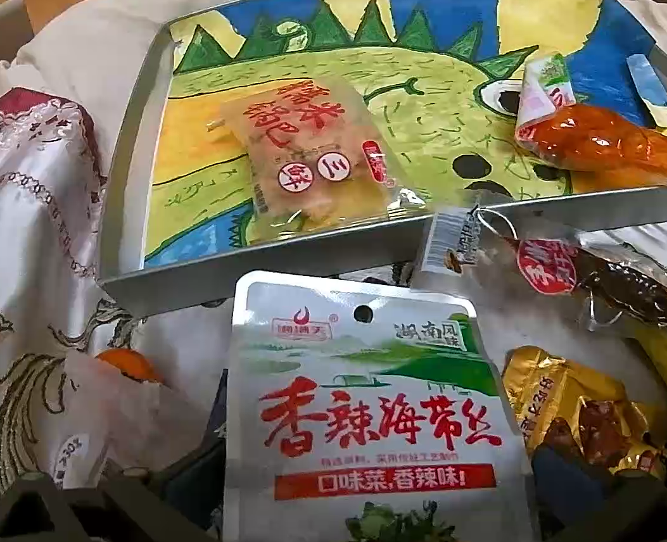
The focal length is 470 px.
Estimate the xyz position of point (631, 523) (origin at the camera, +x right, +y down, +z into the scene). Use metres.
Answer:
(0.052, 0.043, 0.061)

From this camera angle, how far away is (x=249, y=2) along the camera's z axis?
325mm

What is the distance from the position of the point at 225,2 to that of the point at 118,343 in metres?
0.282

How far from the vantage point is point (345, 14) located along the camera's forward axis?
1.075 ft

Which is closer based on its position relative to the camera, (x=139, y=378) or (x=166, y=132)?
(x=139, y=378)

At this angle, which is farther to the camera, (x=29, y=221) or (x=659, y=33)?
(x=659, y=33)

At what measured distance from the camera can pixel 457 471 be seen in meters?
0.125

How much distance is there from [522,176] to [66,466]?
0.788 ft

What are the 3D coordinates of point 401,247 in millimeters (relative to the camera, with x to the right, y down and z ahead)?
(29, -10, 198)

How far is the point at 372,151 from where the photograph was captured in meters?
0.220

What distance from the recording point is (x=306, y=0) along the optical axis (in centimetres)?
32.6

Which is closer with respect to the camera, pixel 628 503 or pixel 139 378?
pixel 628 503

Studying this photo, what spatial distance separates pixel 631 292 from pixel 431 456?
0.102m

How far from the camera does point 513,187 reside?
0.746ft

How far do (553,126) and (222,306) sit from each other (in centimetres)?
18.7

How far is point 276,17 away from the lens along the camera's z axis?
327 mm

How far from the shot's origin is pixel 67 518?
0.213ft

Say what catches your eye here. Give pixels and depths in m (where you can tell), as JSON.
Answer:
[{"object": "pale snack pack", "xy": [310, 153], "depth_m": 0.217}, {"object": "silver seaweed packet", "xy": [374, 419], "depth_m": 0.135}, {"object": "tray", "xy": [279, 267]}]
